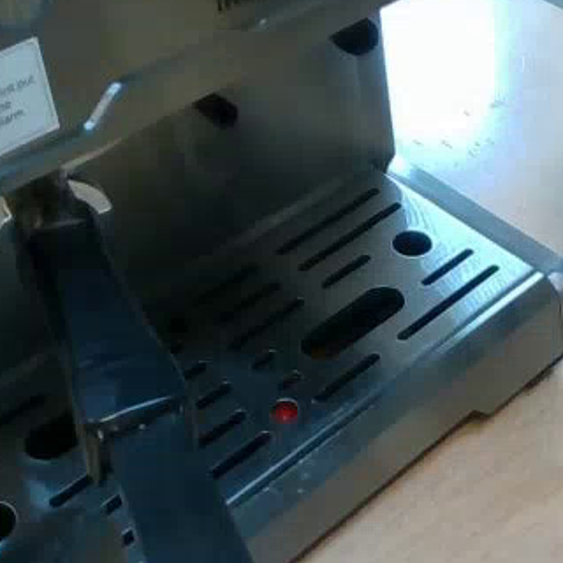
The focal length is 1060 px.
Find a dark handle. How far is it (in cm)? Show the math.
Pixel: (134, 412)
Opposite edges: (78, 424), (185, 383)
Apparent size = √((185 − 78)² + (424 − 383)²) = 115 px
Actual size ≈ 2.5 cm
Distance from the camera = focal length × actual size / apparent size = 1060 × 2.5 / 115 = 23.0 cm
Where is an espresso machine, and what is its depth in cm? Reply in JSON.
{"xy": [166, 301], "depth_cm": 46.7}
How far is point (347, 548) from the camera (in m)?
0.45
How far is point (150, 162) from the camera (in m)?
0.43
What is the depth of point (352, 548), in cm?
45.0
